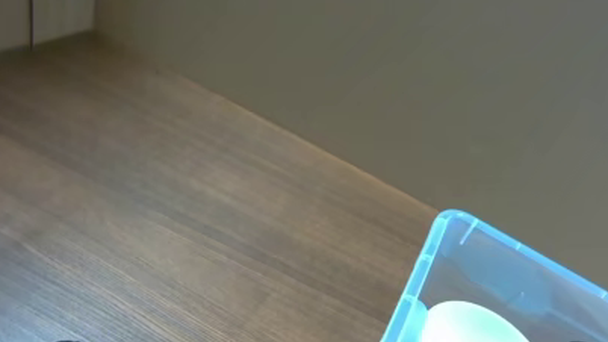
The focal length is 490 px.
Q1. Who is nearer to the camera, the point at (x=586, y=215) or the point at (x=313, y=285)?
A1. point at (x=313, y=285)

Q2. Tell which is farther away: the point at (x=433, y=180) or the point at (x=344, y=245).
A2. point at (x=433, y=180)

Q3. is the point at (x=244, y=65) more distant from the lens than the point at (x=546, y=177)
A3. Yes.

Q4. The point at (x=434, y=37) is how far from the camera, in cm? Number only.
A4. 57.5

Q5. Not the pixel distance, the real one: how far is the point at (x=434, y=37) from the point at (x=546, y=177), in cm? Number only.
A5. 21.9

